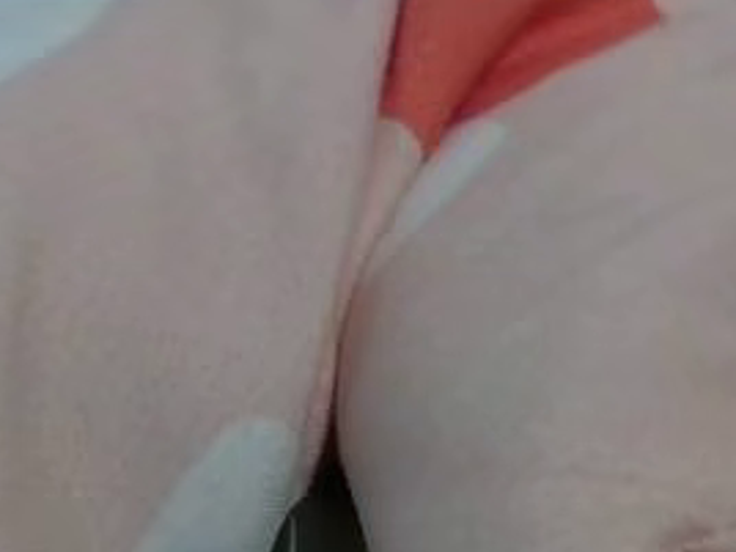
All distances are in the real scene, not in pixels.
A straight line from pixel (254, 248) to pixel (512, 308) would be 23 mm long.
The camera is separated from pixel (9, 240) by 89 mm.
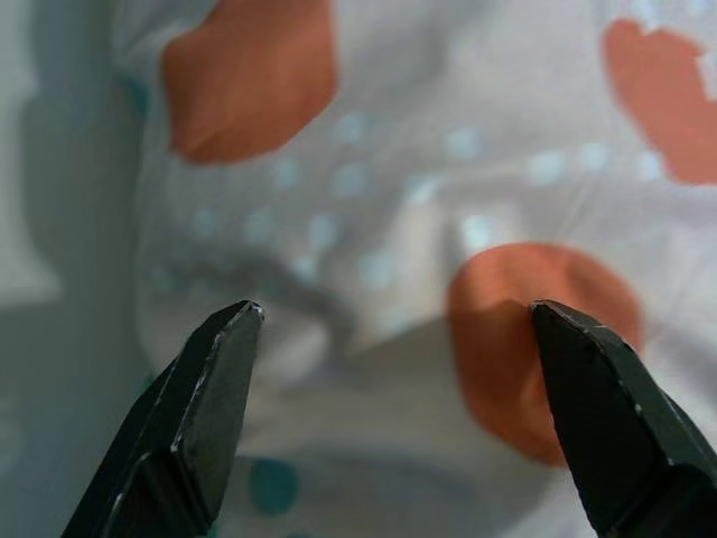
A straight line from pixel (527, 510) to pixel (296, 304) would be 73 mm long.
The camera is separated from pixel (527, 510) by 107 mm.
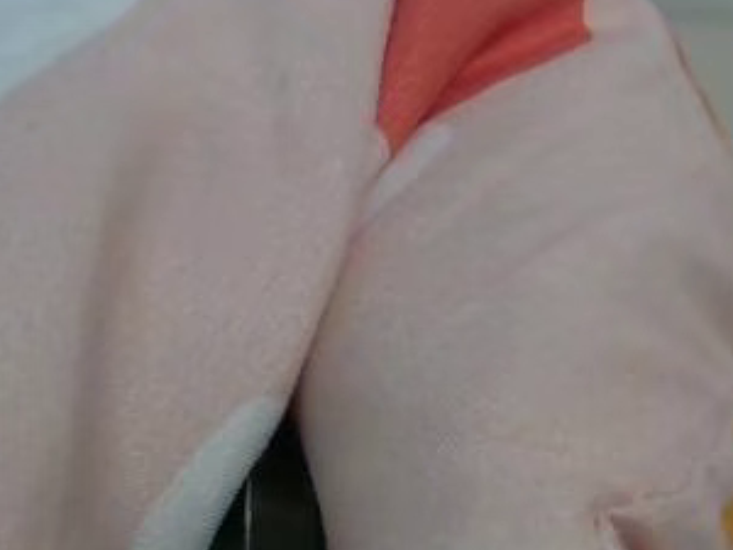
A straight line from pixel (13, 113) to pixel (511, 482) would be 55 mm long.
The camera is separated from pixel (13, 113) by 90 mm.
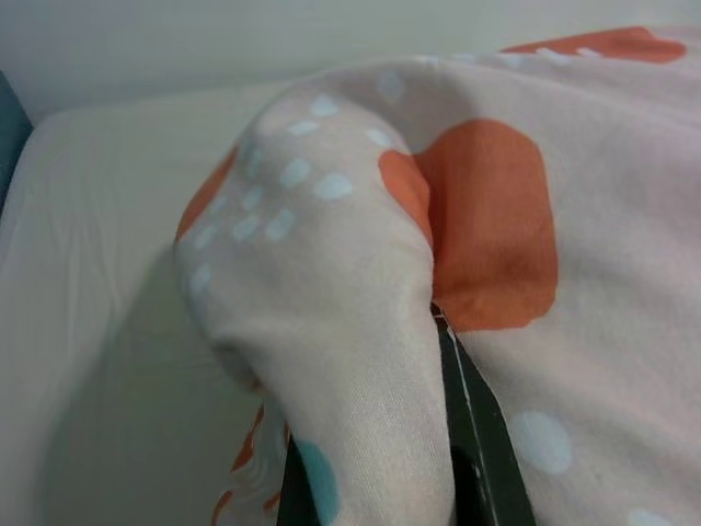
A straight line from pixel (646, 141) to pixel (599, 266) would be 40 mm long.
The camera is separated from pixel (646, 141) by 114 mm.
